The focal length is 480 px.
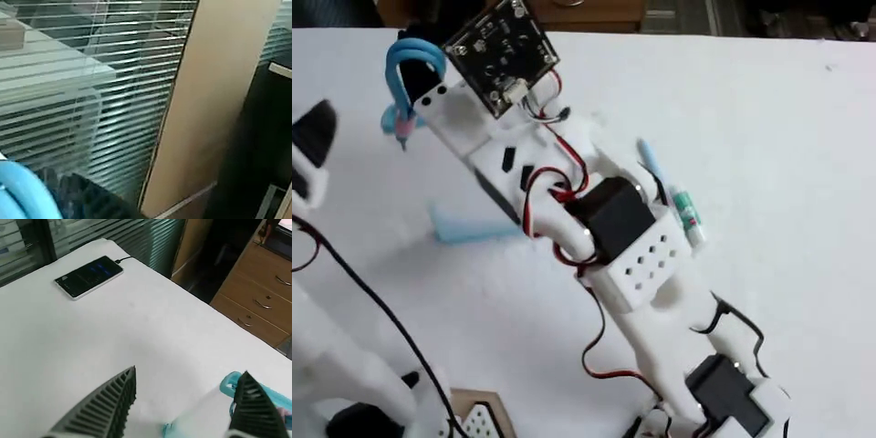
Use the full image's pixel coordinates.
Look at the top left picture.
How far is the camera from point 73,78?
0.988m

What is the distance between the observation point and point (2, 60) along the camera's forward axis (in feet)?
2.716

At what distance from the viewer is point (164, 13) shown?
112.1cm

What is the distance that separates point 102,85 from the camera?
1.068 meters

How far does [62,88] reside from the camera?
976 mm

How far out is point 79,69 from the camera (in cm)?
99.2

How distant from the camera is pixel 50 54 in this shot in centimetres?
91.2

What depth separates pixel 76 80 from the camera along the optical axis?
99.7 cm

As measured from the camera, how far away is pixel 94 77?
103.5cm
